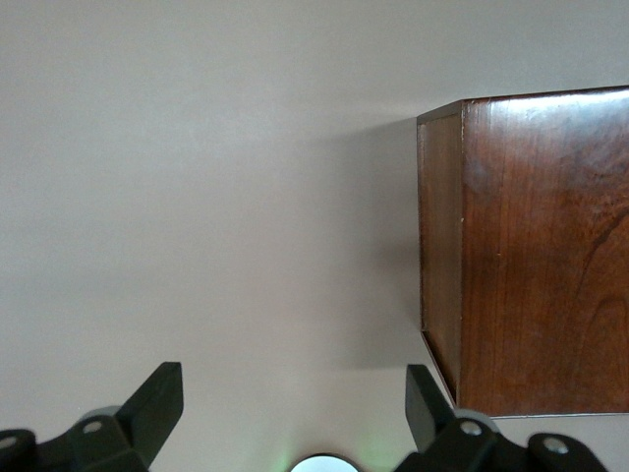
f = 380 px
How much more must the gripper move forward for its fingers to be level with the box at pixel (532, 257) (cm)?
It's 22.0 cm.

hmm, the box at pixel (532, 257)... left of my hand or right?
Right, as far as I can tell.

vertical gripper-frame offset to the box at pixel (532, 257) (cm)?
Estimate: 2.6 cm up.

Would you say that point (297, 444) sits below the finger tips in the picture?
Yes.

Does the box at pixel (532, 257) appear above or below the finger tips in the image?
In the image, the box at pixel (532, 257) is above the finger tips.

